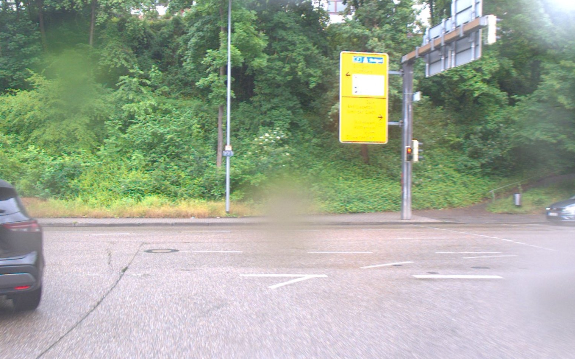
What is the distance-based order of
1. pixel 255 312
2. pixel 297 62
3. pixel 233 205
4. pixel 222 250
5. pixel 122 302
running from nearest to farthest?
pixel 255 312 < pixel 122 302 < pixel 222 250 < pixel 233 205 < pixel 297 62

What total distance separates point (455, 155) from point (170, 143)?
15.4m

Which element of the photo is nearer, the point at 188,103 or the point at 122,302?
the point at 122,302

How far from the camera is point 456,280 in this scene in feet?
33.4

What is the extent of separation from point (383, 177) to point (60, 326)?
83.4ft

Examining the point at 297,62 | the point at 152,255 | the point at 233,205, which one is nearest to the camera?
the point at 152,255

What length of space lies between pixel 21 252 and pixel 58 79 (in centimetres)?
3228

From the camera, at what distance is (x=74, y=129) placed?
29.3 metres

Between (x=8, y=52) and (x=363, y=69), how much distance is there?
24262mm

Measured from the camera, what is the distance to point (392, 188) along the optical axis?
29.7 meters

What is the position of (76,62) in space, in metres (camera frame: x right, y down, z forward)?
(-12.20, -6.43, 35.44)

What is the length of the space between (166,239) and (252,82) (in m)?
25.6

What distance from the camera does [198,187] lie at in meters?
28.4

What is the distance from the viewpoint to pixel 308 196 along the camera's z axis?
1113 inches

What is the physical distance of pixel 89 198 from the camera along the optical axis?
26726 millimetres

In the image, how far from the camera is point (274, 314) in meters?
7.24

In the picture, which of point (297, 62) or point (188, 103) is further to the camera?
point (188, 103)

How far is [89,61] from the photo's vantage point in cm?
3605

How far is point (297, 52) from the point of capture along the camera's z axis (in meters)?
30.0

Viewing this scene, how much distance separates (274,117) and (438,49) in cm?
1029

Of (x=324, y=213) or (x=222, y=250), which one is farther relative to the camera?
(x=324, y=213)

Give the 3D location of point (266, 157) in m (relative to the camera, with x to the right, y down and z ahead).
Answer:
(-1.01, -0.99, 28.99)

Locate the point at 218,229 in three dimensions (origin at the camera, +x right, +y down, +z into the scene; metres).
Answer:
(-2.32, 1.60, 20.54)
